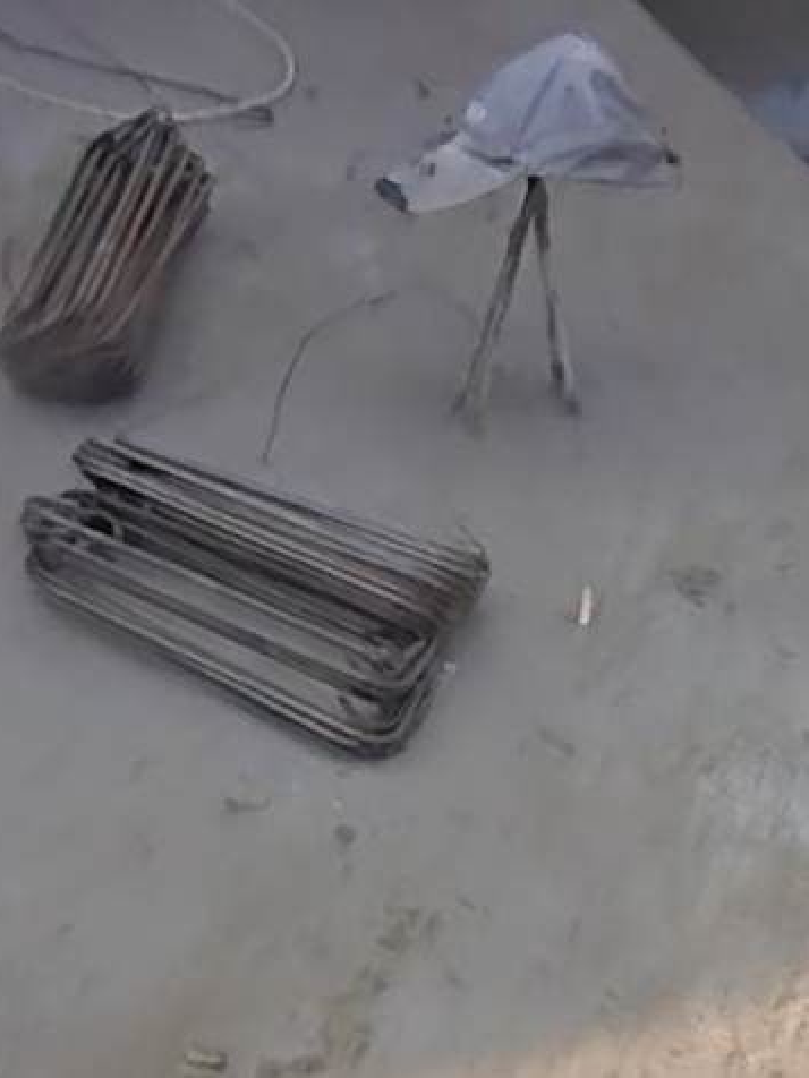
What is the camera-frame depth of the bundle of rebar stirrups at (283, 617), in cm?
121.0
